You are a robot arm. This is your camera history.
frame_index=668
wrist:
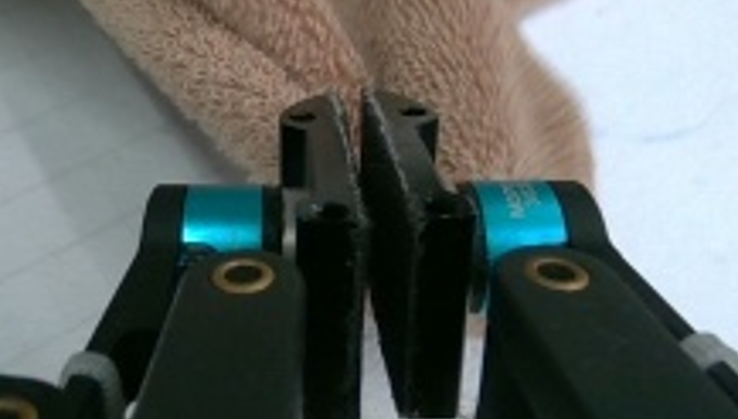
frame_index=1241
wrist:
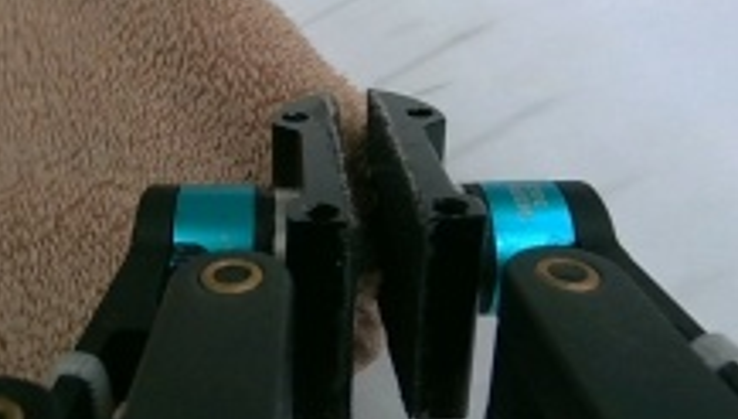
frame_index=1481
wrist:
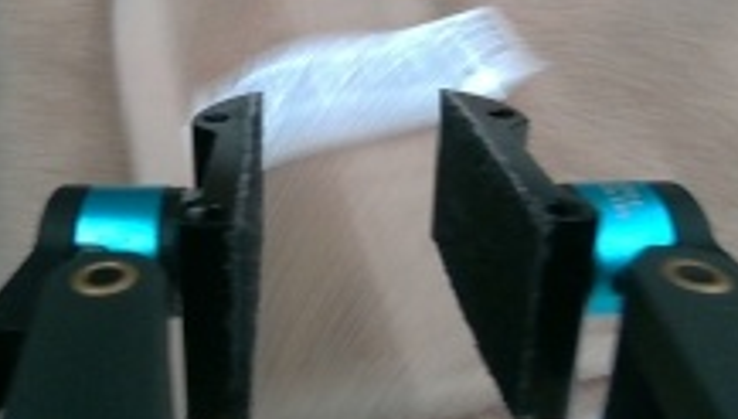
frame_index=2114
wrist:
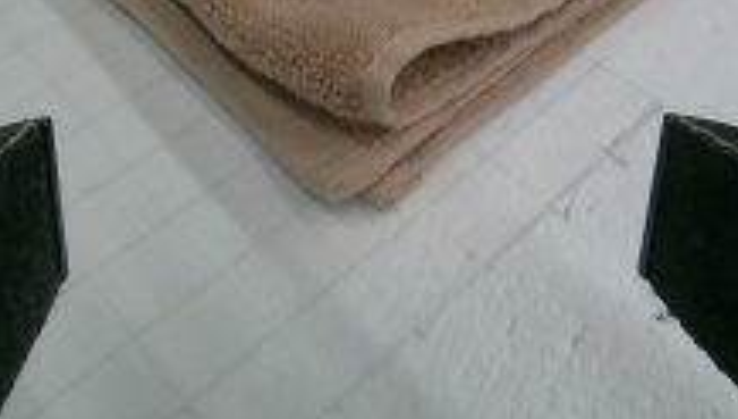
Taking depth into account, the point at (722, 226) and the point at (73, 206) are 14.0 centimetres apart.
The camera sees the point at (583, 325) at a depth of 16.8 centimetres.
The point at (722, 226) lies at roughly 9.3 centimetres from the camera.
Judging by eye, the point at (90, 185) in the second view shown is 11.4 centimetres from the camera.
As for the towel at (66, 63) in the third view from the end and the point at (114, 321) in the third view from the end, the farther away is the towel at (66, 63) in the third view from the end.
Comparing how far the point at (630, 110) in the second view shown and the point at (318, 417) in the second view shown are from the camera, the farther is the point at (630, 110) in the second view shown.
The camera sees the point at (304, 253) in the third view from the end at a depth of 8.0 centimetres.
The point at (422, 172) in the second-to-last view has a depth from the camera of 20.8 centimetres.
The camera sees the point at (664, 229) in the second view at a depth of 13.0 centimetres.
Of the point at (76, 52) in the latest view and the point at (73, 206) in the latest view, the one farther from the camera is the point at (76, 52) in the latest view.
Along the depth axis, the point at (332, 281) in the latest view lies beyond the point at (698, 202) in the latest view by 7.3 centimetres.
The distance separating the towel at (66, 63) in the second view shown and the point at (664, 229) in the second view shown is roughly 10.8 centimetres.
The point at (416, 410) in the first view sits 8.9 centimetres from the camera.
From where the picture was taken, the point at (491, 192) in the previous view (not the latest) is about 9.1 centimetres away.
